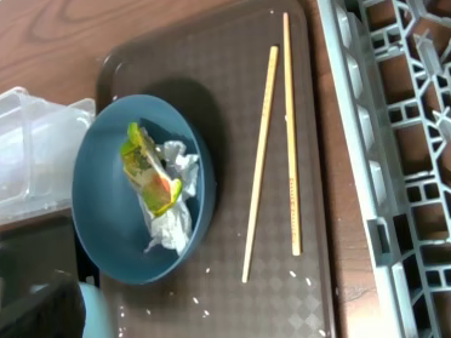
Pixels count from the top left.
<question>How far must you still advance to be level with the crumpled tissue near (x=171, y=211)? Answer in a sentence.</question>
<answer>The fingertips would come level with the crumpled tissue near (x=171, y=211) after a forward move of 277 mm.</answer>
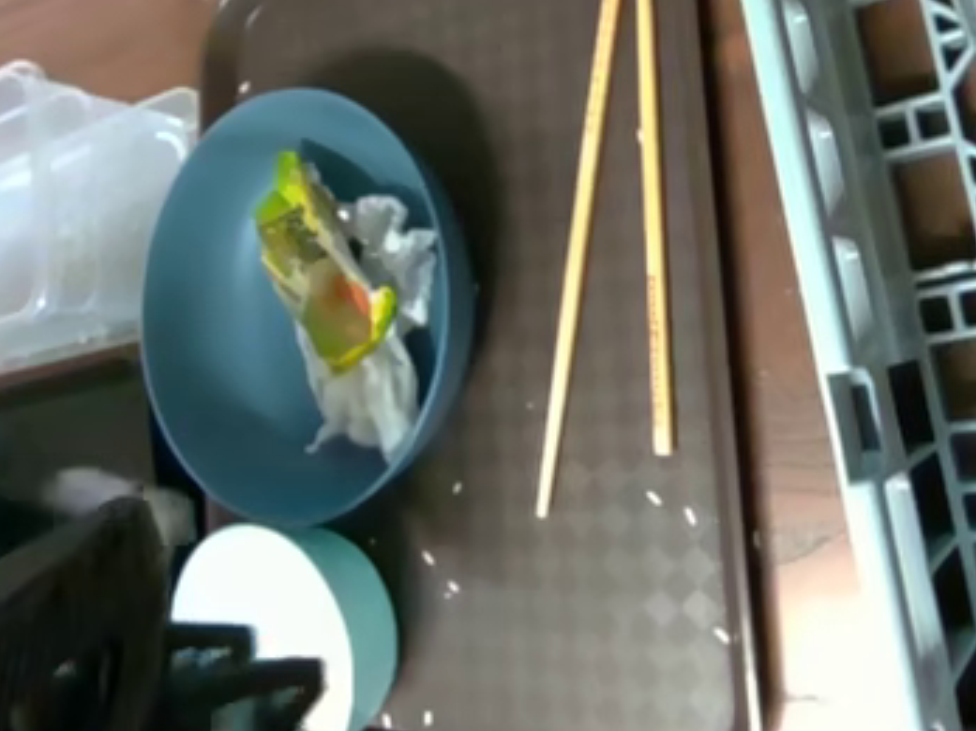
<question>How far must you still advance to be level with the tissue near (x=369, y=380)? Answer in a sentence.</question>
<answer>The fingertips would come level with the tissue near (x=369, y=380) after a forward move of 271 mm.</answer>
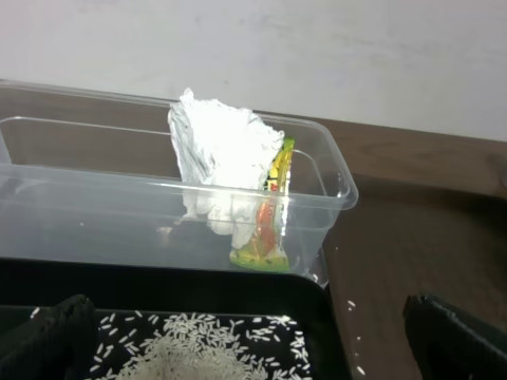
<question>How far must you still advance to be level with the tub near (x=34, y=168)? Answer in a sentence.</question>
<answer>The fingertips would come level with the tub near (x=34, y=168) after a forward move of 131 mm.</answer>
